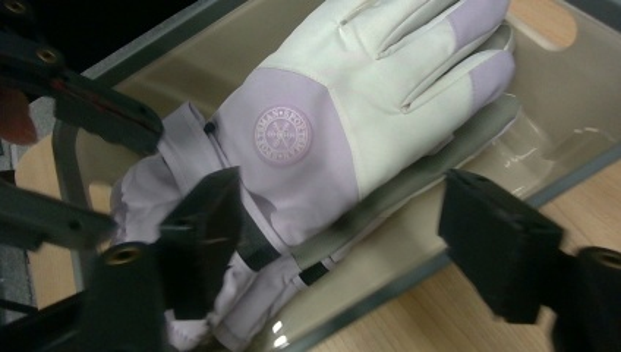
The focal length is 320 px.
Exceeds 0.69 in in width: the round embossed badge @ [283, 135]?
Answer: Yep
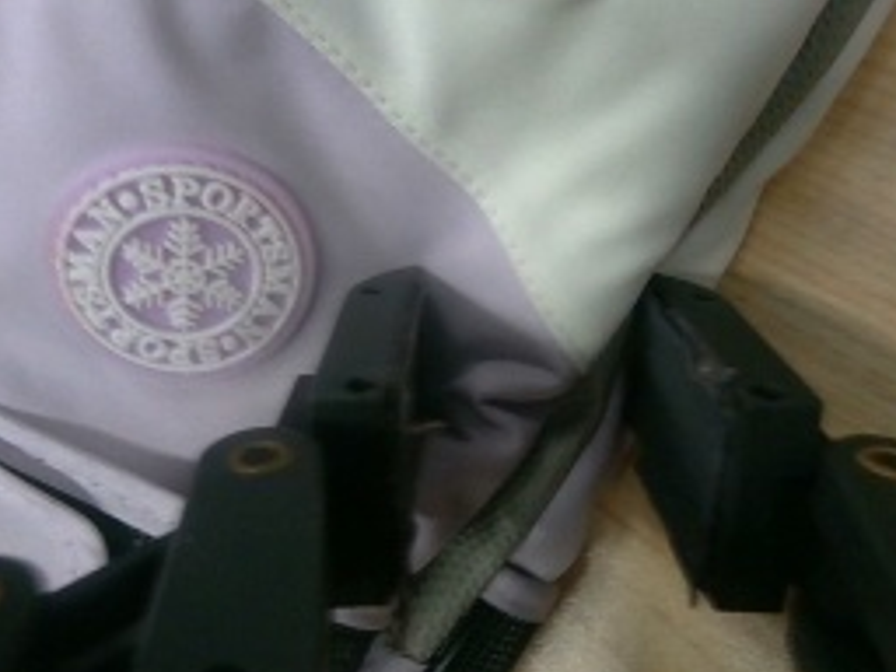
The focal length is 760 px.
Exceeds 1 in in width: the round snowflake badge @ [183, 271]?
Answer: Yep
